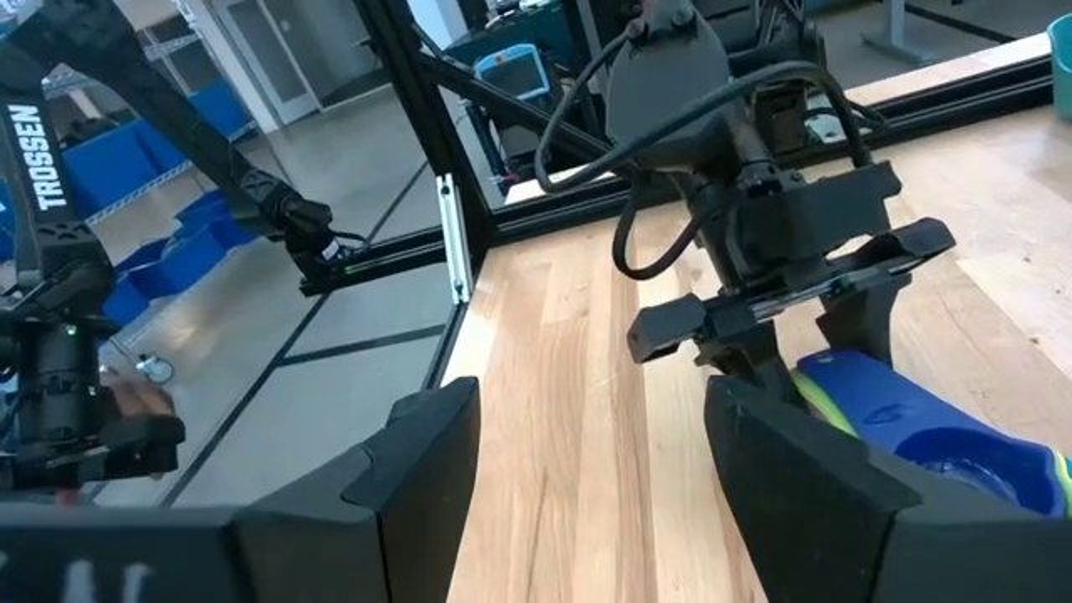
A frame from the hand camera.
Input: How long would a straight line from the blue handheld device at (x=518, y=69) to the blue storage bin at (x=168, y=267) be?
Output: Approx. 2.075 meters
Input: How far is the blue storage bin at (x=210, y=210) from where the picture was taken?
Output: Approx. 3.261 meters
